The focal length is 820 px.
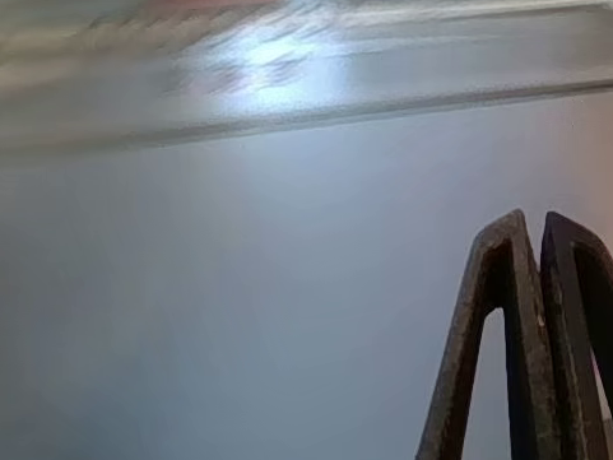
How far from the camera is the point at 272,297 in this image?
63.3 cm

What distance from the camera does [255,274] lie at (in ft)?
2.019

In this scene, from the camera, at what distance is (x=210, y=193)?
556mm

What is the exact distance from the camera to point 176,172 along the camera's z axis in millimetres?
542

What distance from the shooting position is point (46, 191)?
539 mm

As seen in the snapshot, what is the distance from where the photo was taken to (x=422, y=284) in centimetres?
65.7
